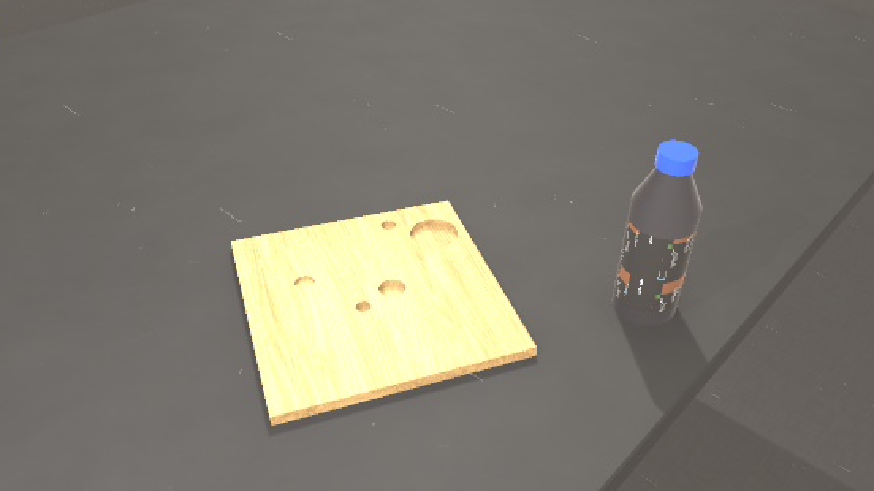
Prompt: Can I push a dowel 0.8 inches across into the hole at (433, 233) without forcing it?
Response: Yes

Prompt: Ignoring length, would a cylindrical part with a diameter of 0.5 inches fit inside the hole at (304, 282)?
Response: Yes

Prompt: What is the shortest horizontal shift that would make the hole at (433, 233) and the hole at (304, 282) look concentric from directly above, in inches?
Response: 5.1 inches

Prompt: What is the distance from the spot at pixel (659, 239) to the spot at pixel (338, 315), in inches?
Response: 10.4 inches

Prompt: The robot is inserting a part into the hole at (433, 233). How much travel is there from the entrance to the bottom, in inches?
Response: 0.3 inches

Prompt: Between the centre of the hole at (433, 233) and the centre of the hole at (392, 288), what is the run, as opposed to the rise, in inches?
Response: 3.4 inches

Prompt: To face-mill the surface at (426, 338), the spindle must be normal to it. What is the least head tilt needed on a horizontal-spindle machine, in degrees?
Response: 90 degrees

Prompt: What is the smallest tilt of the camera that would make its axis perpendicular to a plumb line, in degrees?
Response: 38 degrees

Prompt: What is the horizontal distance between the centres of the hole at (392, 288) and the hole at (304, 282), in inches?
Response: 2.9 inches

